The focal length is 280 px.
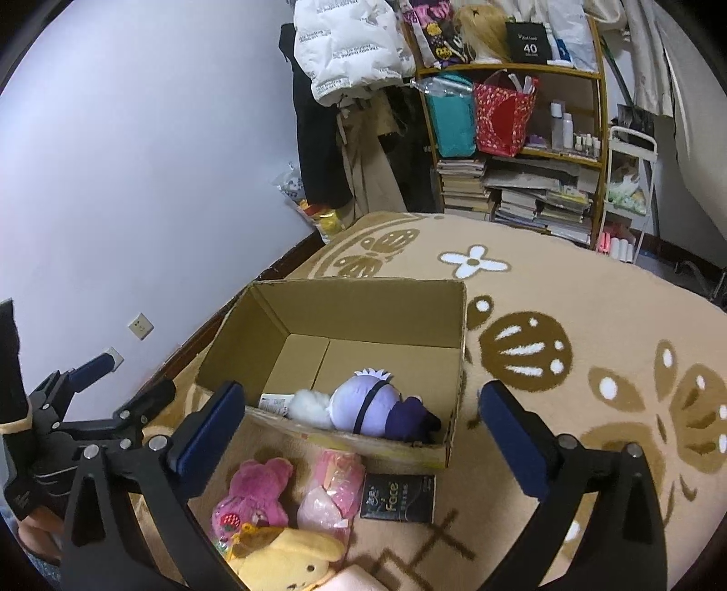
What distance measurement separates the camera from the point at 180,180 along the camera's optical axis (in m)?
0.839

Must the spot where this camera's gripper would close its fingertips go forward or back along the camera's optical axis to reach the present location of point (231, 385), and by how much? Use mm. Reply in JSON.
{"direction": "back", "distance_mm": 35}

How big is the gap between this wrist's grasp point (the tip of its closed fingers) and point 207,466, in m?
0.081

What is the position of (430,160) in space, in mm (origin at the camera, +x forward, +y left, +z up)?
(1070, -288, 607)

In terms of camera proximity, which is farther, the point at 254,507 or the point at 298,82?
the point at 298,82

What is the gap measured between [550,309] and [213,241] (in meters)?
1.165

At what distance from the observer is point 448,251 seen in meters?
0.451

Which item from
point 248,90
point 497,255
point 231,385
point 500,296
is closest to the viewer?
point 231,385

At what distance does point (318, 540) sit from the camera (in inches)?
6.24

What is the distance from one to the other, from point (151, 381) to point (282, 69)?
1.528 meters

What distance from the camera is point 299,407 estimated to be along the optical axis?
0.866 ft

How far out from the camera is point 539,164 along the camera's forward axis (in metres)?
0.794

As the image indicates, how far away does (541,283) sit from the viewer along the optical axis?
34.4 centimetres

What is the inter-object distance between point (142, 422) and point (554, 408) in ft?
1.141

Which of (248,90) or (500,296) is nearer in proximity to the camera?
(500,296)

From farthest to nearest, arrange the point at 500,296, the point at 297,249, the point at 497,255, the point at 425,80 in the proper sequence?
1. the point at 297,249
2. the point at 425,80
3. the point at 497,255
4. the point at 500,296

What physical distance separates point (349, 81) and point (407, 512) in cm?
92.5

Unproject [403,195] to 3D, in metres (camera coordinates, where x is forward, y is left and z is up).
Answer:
(1.124, -0.171, 0.450)

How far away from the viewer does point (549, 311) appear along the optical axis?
30.6 cm

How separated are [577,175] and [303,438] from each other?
3.789ft

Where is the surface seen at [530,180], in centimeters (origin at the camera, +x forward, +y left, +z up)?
(85.3, -63.7, 45.9)

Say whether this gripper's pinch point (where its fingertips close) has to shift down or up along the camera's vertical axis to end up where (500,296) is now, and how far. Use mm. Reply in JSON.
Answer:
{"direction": "up", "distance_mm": 44}

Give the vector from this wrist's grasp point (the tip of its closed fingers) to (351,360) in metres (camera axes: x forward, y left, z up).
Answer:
(0.209, 0.015, -0.035)

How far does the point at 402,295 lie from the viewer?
0.265m

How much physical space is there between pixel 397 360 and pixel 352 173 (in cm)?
96.1

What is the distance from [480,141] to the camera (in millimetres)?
797

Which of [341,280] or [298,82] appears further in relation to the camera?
[298,82]
